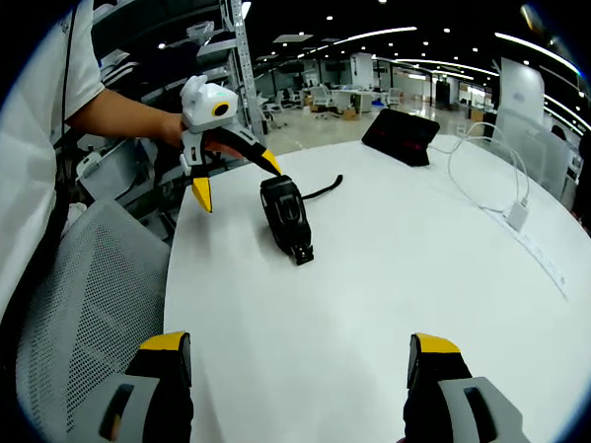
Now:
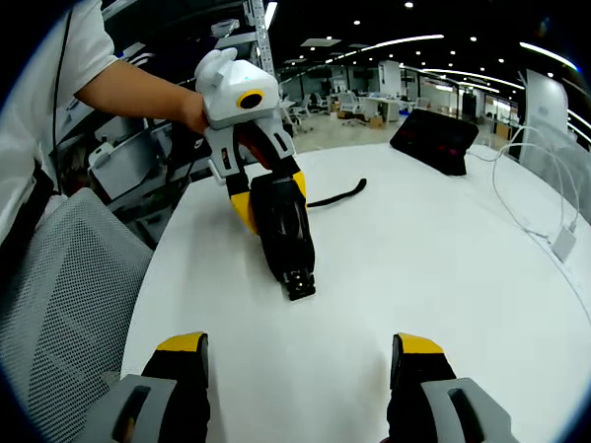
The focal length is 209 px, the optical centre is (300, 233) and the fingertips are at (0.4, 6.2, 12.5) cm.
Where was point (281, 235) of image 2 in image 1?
[289, 220]
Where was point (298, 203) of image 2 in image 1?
[298, 198]
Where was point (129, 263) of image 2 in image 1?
[152, 260]
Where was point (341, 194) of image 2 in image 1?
[323, 189]
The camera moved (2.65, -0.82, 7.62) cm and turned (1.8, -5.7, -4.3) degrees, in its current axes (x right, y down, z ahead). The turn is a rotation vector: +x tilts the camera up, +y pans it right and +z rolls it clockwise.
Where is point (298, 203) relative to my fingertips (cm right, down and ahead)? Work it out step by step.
Match in image 1: (298, 198)
Lens distortion: small
Without the rotation = (298, 198) rotated by (-1.8, 5.7, 4.3) degrees = (321, 205)
Disparity in x = 321 - 298 = 23 px
Pixels from centre = 321 - 300 = 21 px
Depth = (focal length * move right - pixels from centre * move ahead) / disparity = (209 * 2.65 - 21 * 7.62) / 23 = (553.85 - 160.02) / 23 = 393.83 / 23 = 17.1 cm
Right of the camera = (x - centre x) * depth / focal length = (298 - 300) * 17.1 / 209 = -0.2 cm
Down from the camera = (y - centre y) * depth / focal length = (203 - 233) * 17.1 / 209 = -2.5 cm
From the fingertips = (right, down, depth) - fingertips = (-0.2, -2.5, 17.1) - (0.4, 6.2, 12.5) = (-0.6, -8.7, 4.6) cm
Is that point where the fingertips would close? no
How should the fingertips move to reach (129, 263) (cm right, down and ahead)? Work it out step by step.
Match in image 1: (152, 260)
Lens distortion: too large to triangulate
Estimated depth: about 21.9 cm
Right of the camera: about -23.8 cm
Down from the camera: about 4.3 cm
From the fingertips = (right, down, depth) - fingertips = (-23.8, 4.3, 21.9) - (0.4, 6.2, 12.5) = (-24.2, -1.9, 9.4) cm
Is that point where the fingertips would close? no
